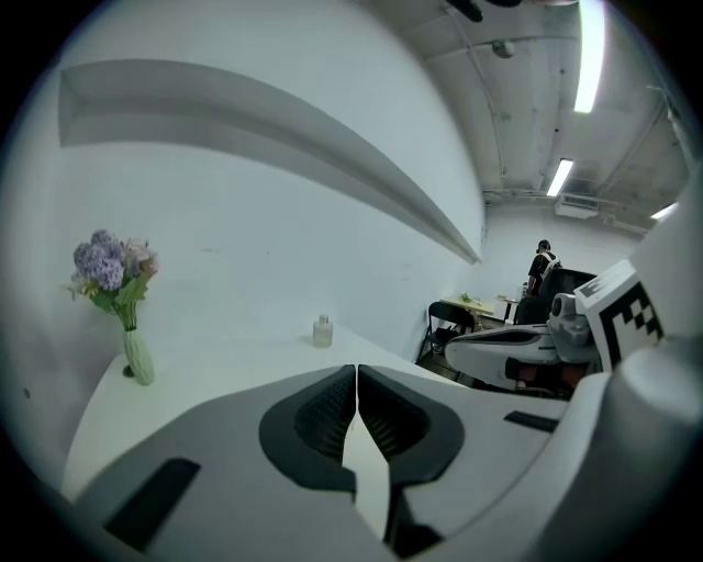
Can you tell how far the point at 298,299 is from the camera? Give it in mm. 598 mm, roughly.
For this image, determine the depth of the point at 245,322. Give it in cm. 47.4 cm.
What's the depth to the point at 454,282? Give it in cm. That's 218.8 cm.
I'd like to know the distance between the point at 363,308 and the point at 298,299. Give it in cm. About 37.4 cm, straight-line.
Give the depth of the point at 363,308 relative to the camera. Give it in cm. It's about 86.2 cm away.
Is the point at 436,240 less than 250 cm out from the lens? yes
